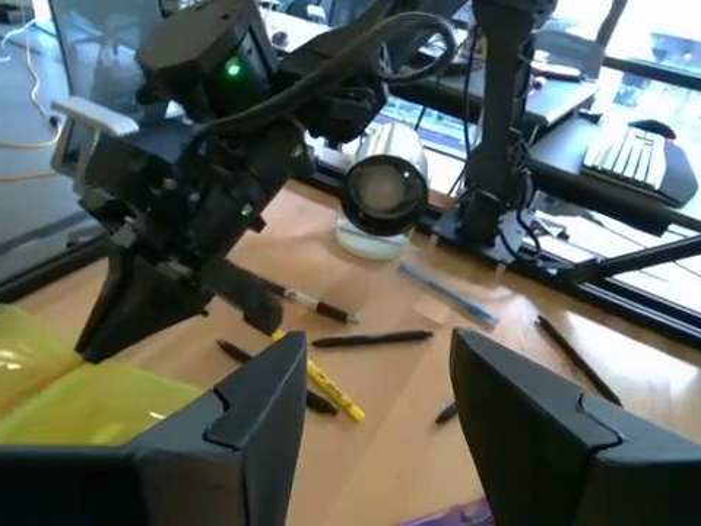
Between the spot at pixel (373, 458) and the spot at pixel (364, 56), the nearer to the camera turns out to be the spot at pixel (364, 56).
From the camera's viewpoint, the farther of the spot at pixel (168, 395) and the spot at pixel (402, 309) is the spot at pixel (402, 309).
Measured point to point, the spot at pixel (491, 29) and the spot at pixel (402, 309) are 32.6cm apart.
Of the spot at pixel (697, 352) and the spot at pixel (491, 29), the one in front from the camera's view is the spot at pixel (491, 29).
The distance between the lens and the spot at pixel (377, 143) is 61.2cm.
